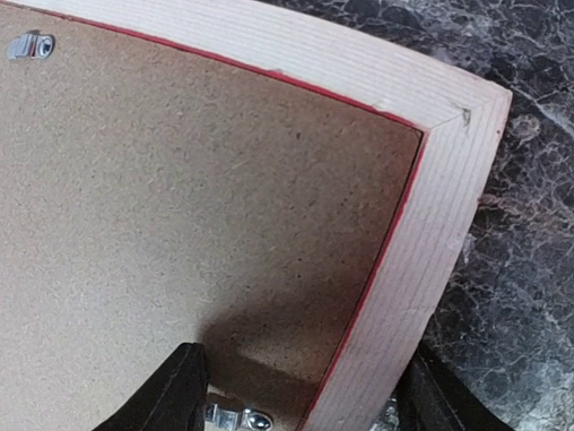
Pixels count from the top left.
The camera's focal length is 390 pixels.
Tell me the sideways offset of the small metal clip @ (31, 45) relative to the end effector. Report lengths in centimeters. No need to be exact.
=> The horizontal offset in the image from the tool tip to the small metal clip @ (31, 45) is 9 centimeters left.
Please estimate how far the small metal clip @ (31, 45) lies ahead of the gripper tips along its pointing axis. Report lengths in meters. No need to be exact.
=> Looking down the gripper's axis, the fingertips are behind the small metal clip @ (31, 45) by 0.05 meters.
